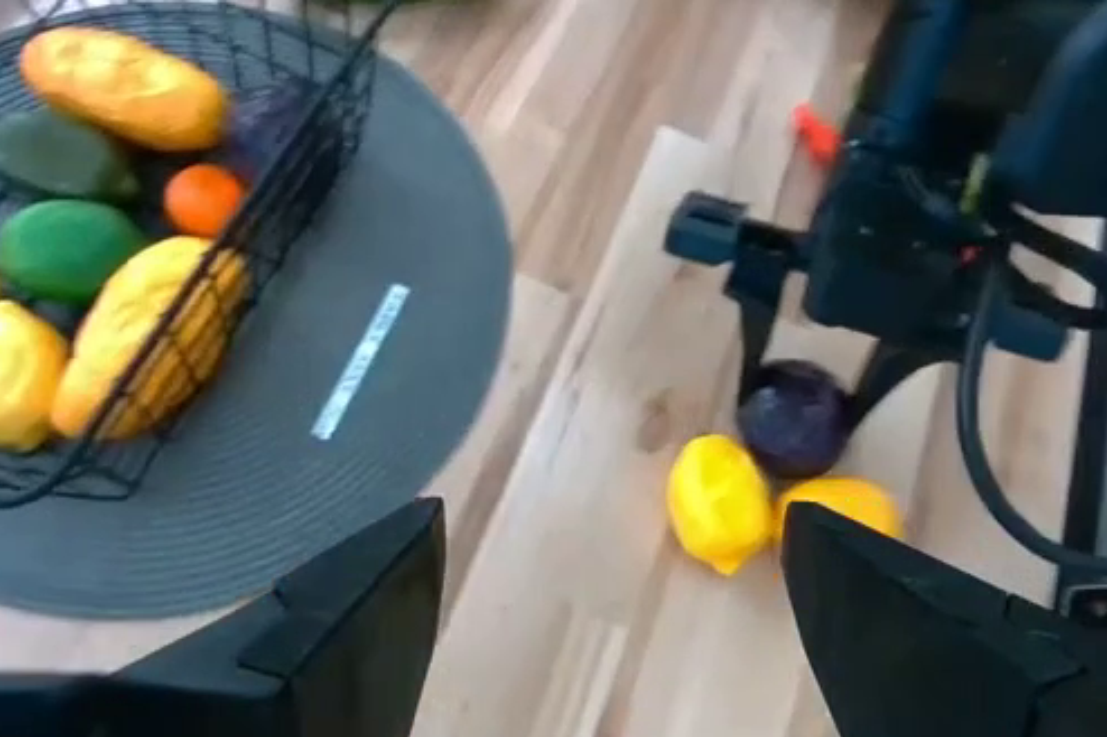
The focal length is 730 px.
To centre the green fruit located at (61,245) in a zoomed-in view, which direction should the image itself be dragged, left or right?
1) left
2) right
2
A horizontal scan of the image sees the yellow lemon located at (720,511) before the green fruit located at (61,245). At which edge, right or left, does the scan finish?
1) left
2) right
1
